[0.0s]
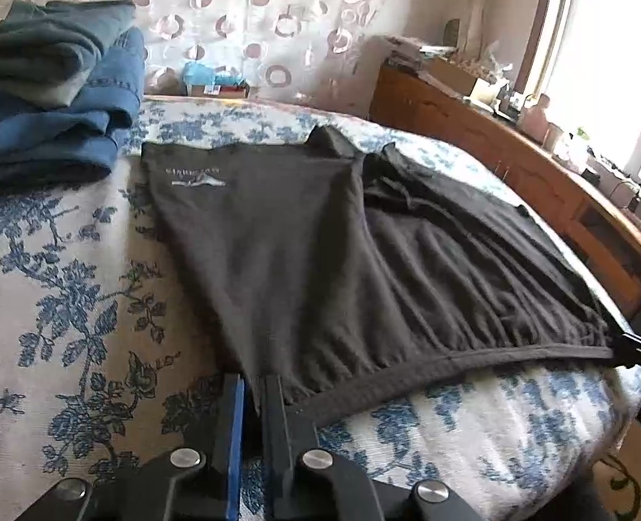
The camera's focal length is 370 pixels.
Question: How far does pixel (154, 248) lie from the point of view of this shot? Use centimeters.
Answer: It's 18.6 centimeters away.

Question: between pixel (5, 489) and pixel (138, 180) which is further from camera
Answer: Pixel (138, 180), I'd say.

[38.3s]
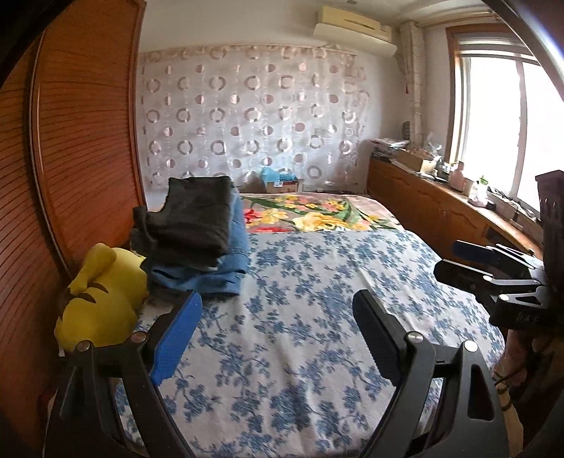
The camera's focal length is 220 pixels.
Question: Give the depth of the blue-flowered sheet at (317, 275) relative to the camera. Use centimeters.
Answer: Estimated at 37.8 centimeters.

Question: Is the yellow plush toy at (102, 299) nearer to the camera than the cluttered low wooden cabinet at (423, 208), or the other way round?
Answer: I'd say the yellow plush toy.

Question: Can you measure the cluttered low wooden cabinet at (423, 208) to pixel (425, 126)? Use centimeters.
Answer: I get 89.7 centimeters.

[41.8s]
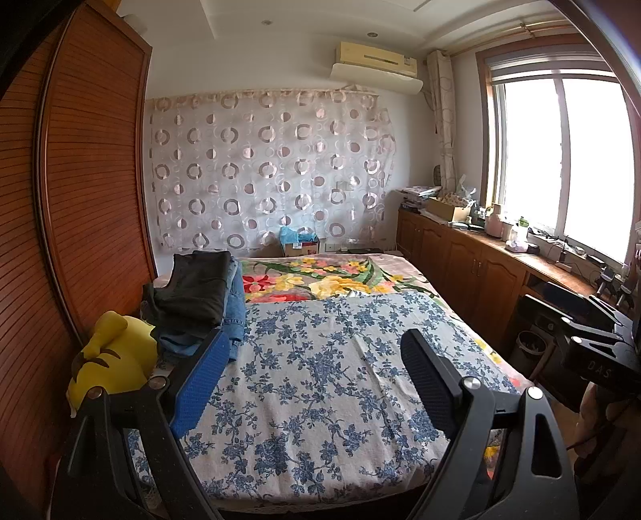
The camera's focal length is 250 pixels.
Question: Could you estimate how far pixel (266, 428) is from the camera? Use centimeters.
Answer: It's roughly 27.9 centimeters from the lens.

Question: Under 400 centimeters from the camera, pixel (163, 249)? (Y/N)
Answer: Y

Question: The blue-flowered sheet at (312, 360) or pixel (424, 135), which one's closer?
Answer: the blue-flowered sheet at (312, 360)

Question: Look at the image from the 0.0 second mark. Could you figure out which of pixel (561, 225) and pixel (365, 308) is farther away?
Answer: Probably pixel (561, 225).

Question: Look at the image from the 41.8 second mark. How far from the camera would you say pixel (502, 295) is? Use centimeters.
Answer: The camera is 115.3 centimeters from pixel (502, 295).

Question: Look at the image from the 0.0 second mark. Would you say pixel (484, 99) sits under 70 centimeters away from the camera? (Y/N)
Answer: N

